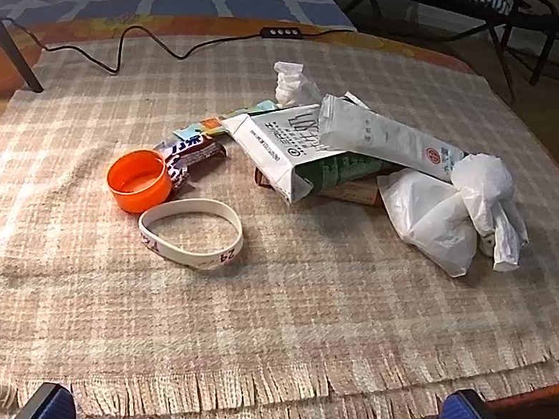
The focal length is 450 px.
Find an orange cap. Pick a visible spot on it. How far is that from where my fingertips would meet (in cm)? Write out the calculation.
Where the fingertips would meet: at (252, 381), depth ≈ 13.1 cm
Orange cap: at (140, 178), depth ≈ 33.0 cm
Ahead = object depth − fingertip depth = 33.0 − 13.1 = 19.9 cm
Right of the fingertips ≈ -8.6 cm
Down from the fingertips ≈ -10.1 cm
Total distance = √(ahead² + right² + down²) = √(19.9² + (-8.6)² + (-10.1)²) = 23.9 cm
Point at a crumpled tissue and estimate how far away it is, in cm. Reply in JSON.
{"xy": [294, 83], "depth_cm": 38.2}
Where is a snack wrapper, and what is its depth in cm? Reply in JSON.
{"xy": [194, 152], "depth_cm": 34.9}
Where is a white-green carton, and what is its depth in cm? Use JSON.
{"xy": [287, 148], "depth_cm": 30.7}
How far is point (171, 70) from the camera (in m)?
0.48
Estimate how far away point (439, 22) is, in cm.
176.4
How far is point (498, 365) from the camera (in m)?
0.27
